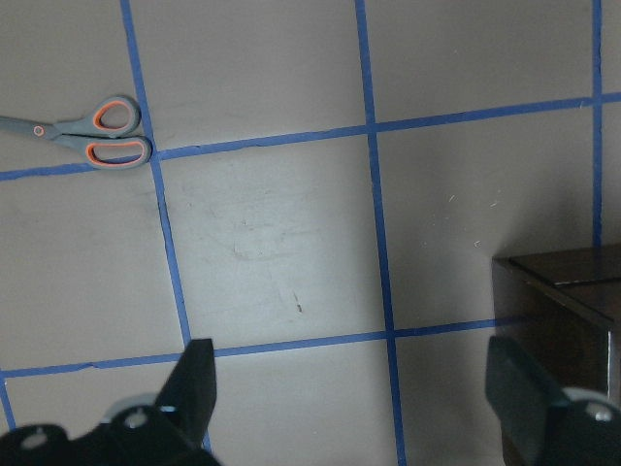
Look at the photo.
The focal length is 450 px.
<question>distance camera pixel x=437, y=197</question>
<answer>19.5 inches</answer>
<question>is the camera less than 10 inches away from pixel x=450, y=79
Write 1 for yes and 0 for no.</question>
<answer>0</answer>
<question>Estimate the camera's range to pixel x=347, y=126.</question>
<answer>19.3 inches</answer>
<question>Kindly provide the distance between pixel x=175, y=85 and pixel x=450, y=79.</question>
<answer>11.7 inches</answer>
